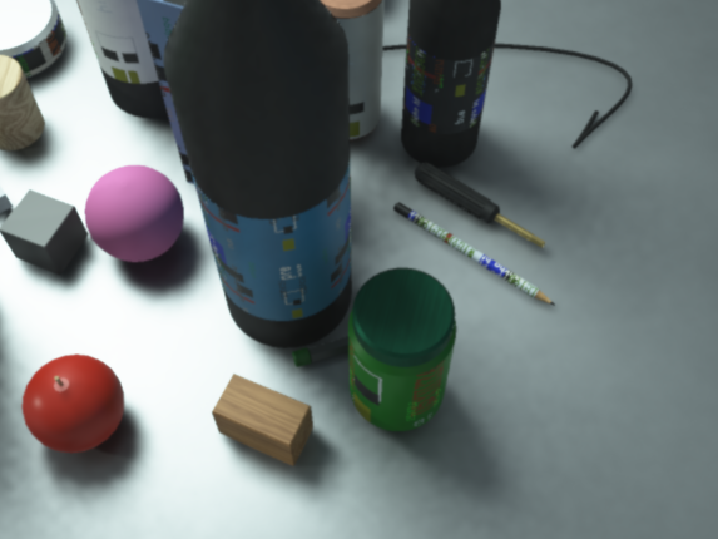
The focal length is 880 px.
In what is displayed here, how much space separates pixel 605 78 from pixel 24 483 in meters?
0.530

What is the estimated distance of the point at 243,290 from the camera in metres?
0.537

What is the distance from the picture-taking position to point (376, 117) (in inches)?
26.68

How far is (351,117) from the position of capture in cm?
65.8

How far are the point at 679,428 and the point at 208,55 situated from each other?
381 millimetres

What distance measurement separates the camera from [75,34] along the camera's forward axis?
74.4 centimetres

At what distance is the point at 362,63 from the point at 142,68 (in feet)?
0.549

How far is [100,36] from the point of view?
2.062ft

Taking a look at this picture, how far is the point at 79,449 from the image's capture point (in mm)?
532

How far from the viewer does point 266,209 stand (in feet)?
1.488

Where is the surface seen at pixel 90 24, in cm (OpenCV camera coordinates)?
(-19.1, -17.5, 62.4)

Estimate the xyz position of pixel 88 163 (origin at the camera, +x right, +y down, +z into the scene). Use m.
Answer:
(-0.208, -0.081, 0.674)

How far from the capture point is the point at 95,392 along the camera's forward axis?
1.720 ft

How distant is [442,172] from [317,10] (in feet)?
0.893

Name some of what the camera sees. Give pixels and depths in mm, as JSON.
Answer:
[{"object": "block", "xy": [263, 419], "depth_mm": 529}, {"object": "cube", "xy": [44, 231], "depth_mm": 597}, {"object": "screwdriver", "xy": [468, 199], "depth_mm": 639}, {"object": "bottle", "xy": [266, 127], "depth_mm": 398}]

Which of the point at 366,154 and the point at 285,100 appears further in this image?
the point at 366,154
